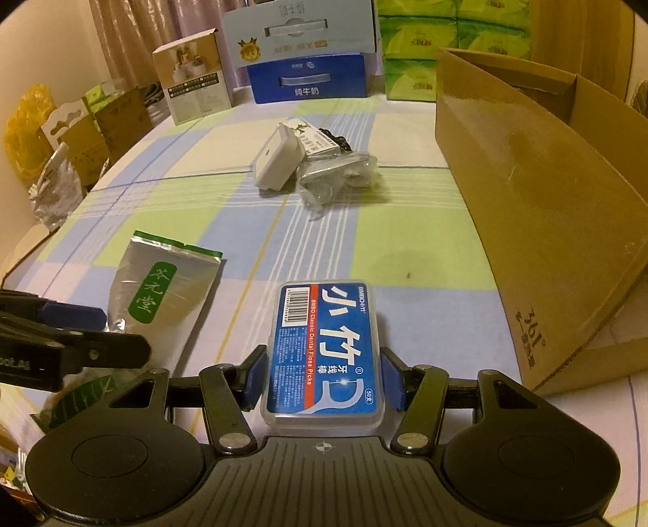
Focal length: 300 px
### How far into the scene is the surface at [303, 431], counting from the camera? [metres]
0.11

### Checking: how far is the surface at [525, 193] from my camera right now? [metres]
0.14

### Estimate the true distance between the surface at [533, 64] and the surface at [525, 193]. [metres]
0.28

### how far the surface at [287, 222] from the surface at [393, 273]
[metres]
0.11

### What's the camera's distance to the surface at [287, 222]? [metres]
0.27

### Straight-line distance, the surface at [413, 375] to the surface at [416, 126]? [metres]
0.40

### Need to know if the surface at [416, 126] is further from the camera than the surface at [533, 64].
Yes

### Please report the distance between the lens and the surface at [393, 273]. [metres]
0.22

